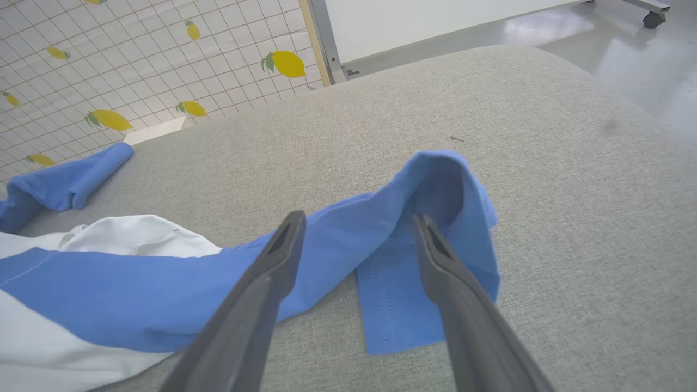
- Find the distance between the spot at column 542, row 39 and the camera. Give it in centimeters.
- I'd say 94.8 centimeters.
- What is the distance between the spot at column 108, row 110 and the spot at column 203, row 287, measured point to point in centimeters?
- approx 94.8 centimeters
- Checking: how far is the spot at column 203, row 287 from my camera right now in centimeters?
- Roughly 17.2 centimeters from the viewpoint.
